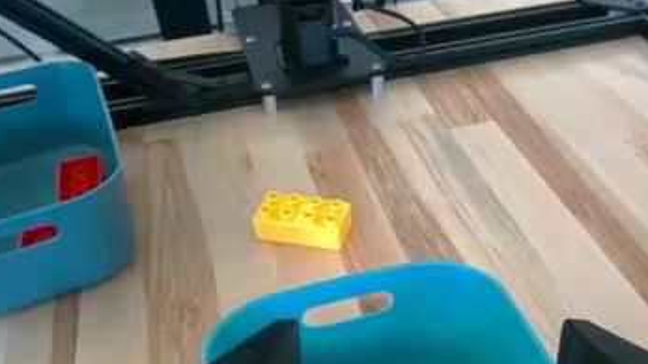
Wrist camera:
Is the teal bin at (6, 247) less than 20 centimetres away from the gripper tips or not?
No.

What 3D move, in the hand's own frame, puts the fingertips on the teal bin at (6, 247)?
Left 24.3 centimetres, then down 7.6 centimetres, then forward 25.5 centimetres.

